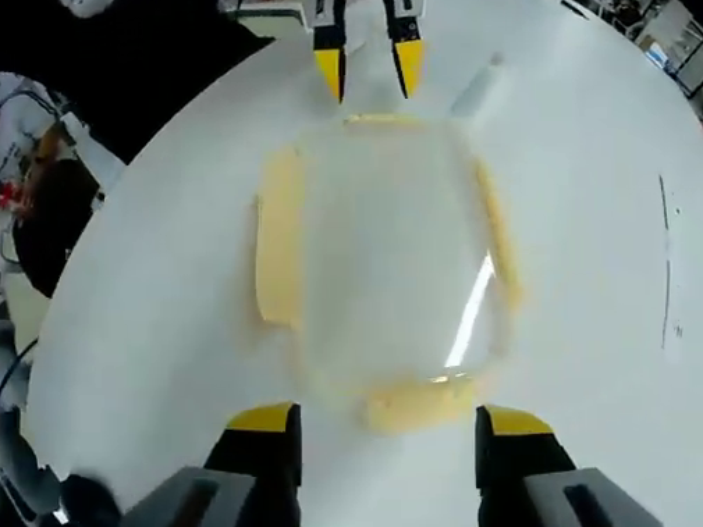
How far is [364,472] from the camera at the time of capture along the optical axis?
14.6cm

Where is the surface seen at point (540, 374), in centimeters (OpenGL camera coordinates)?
(13.1, -7.8, -16.4)

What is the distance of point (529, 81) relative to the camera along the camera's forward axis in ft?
0.95

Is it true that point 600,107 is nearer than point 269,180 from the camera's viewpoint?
No

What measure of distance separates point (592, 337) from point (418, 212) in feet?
0.58

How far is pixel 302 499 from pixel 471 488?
110 millimetres

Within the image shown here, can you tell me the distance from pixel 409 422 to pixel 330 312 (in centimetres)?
8.4

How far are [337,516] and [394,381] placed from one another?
3.96 inches

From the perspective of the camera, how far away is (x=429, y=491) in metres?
0.14

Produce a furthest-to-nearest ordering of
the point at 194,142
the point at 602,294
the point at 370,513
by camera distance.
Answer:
the point at 194,142 → the point at 602,294 → the point at 370,513

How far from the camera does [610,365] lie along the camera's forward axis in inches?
6.38

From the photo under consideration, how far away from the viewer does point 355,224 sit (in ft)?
0.67

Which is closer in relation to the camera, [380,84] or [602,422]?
[602,422]

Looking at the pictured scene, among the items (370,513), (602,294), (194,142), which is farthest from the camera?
(194,142)

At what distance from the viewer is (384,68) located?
0.906ft

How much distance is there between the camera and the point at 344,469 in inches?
5.77

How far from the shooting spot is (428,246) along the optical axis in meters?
0.20

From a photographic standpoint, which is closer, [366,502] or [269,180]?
[366,502]

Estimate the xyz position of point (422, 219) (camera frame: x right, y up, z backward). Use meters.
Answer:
(0.050, 0.032, -0.205)

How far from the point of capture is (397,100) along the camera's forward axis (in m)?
0.25

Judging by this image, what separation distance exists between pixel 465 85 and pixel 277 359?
328 mm

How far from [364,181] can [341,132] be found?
57 millimetres

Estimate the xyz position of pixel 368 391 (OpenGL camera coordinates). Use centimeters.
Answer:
(0.9, -7.7, -16.4)
